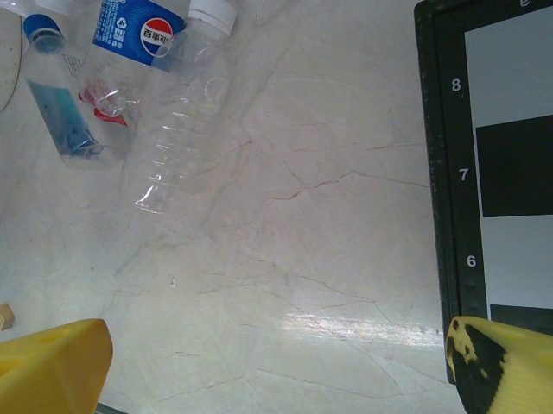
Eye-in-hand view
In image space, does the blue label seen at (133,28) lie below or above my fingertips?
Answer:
above
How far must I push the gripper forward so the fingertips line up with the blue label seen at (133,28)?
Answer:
19.9 centimeters
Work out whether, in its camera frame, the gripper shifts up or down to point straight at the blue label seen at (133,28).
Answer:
up
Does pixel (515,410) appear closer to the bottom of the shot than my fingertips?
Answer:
yes
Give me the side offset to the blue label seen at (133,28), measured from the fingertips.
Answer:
left 10.0 centimeters
